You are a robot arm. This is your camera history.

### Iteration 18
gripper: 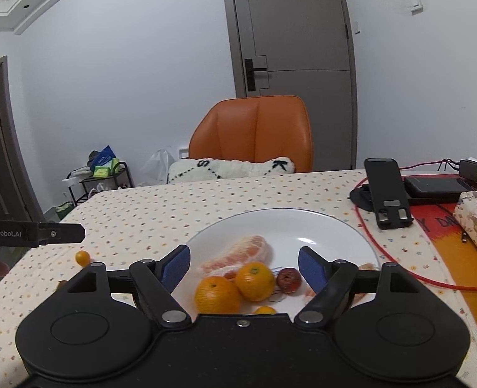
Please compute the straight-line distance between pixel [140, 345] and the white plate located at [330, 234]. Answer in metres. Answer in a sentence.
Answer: The direct distance between pixel [140, 345] and the white plate located at [330, 234] works out to 0.25 m.

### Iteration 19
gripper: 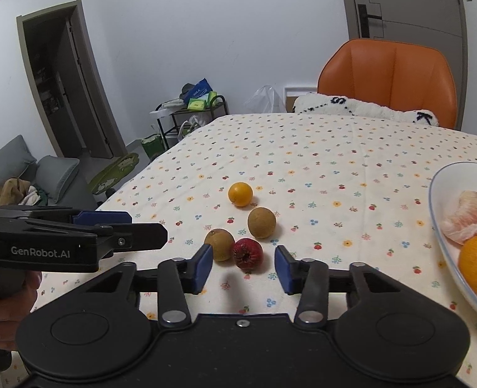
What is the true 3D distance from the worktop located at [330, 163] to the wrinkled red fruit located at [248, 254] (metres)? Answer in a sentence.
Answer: The distance of the worktop located at [330, 163] from the wrinkled red fruit located at [248, 254] is about 0.17 m.
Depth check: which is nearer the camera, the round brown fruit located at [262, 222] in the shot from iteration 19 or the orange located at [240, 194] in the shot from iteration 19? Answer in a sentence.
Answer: Of the two, the round brown fruit located at [262, 222] in the shot from iteration 19 and the orange located at [240, 194] in the shot from iteration 19, the one nearest the camera is the round brown fruit.
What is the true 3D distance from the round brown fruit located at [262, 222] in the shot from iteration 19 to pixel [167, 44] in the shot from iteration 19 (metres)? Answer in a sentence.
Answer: The 3D distance between the round brown fruit located at [262, 222] in the shot from iteration 19 and pixel [167, 44] in the shot from iteration 19 comes to 2.10 m.
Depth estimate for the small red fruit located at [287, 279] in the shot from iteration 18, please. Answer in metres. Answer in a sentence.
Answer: The distance between the lens and the small red fruit located at [287, 279] in the shot from iteration 18 is 0.21 m.
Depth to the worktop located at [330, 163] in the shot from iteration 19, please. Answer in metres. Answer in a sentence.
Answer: The camera's distance to the worktop located at [330, 163] in the shot from iteration 19 comes out to 0.28 m.
